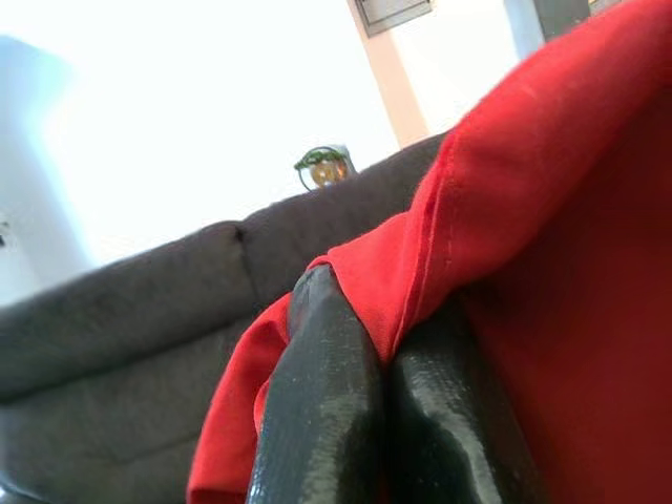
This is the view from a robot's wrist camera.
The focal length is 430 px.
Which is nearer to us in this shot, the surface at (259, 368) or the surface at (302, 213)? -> The surface at (259, 368)
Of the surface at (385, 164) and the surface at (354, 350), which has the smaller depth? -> The surface at (354, 350)
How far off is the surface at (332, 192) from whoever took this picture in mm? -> 883 mm
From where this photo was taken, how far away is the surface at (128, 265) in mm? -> 905 mm
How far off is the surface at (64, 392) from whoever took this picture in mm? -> 909 mm
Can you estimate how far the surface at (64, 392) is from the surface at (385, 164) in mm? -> 842 mm
